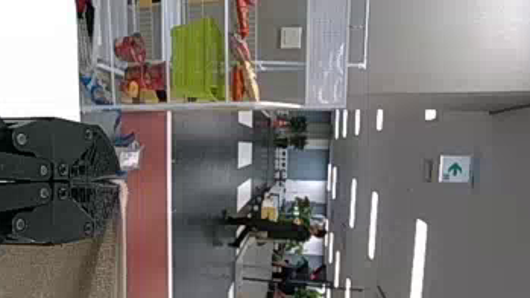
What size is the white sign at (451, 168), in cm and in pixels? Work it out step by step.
True size ≈ 25.0 cm
Opposite edges: (439, 168), (471, 168)
Apparent size = 471 − 439 = 32 px
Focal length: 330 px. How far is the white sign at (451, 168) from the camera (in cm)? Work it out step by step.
Depth = focal length × true size / apparent size = 330 × 25.0 / 32 = 257.8 cm
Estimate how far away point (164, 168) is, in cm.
319.1
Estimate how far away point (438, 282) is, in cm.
339.9
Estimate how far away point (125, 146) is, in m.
2.190
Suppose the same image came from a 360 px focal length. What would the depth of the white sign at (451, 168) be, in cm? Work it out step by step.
Depth = focal length × true size / apparent size = 360 × 25.0 / 32 = 281.2 cm
